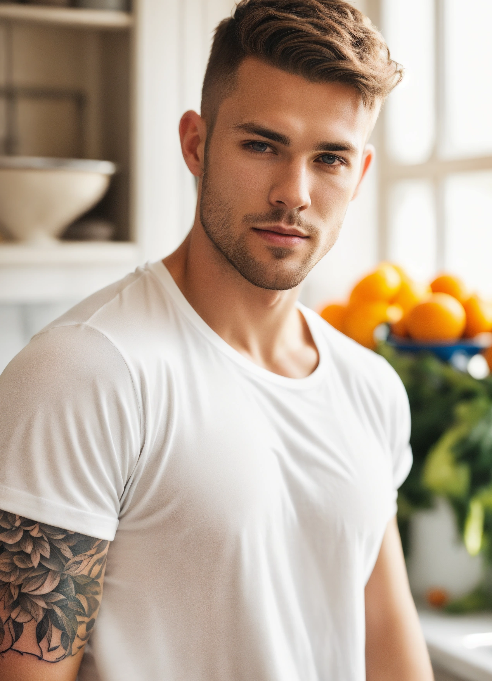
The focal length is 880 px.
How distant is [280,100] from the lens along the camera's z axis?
94 centimetres

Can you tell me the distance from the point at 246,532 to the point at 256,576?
0.05 meters

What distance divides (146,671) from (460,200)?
1562 millimetres

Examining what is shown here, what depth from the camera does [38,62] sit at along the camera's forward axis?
200cm

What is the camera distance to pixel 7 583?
0.81 meters

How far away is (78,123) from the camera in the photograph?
80.6 inches

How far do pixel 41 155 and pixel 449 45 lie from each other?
1.02 meters

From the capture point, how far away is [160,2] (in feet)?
6.23

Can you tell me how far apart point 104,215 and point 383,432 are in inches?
44.7

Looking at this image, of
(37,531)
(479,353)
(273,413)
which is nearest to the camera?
(37,531)

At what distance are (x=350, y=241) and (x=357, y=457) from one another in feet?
4.05

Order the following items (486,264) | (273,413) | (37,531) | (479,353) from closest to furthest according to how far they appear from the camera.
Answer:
(37,531)
(273,413)
(479,353)
(486,264)

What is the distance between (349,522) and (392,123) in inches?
57.9

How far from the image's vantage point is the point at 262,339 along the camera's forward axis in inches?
41.2

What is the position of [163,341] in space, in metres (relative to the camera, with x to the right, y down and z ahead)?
(-0.09, 0.00, 0.92)

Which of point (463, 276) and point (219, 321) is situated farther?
point (463, 276)

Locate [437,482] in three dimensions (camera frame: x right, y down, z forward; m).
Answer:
(0.34, 0.25, 1.55)

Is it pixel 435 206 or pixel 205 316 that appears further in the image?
pixel 435 206

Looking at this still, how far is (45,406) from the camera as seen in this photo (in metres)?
0.81

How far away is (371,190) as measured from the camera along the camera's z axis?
224 centimetres

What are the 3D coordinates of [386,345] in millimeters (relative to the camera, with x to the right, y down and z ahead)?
(275, 10, 1727)

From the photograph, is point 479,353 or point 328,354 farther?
point 479,353

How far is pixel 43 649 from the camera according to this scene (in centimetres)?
81
